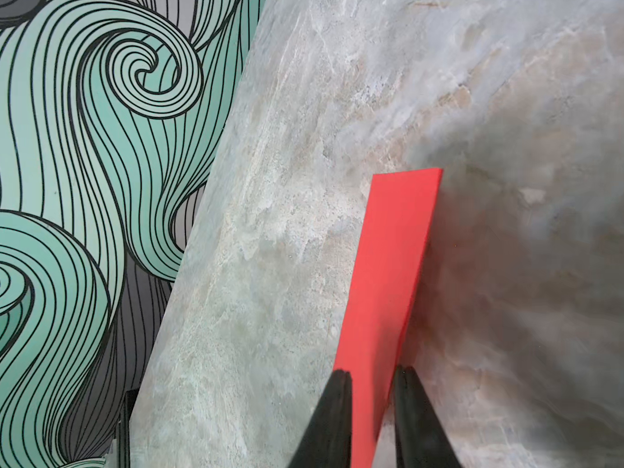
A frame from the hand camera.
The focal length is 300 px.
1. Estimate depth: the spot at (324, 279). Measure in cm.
19.0 centimeters.
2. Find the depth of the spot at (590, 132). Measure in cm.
Roughly 8.4 centimeters.
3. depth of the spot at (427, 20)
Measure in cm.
Looks like 15.0 centimeters.
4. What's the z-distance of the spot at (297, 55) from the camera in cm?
28.3 centimeters or so.
